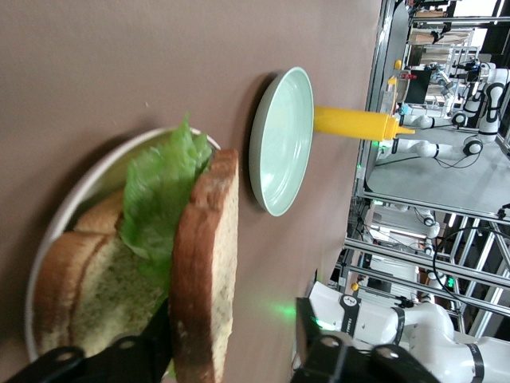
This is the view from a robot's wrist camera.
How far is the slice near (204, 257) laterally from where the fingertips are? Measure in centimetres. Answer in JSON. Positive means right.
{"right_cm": -0.9}
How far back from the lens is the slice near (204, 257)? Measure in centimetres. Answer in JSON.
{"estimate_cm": 11.4}
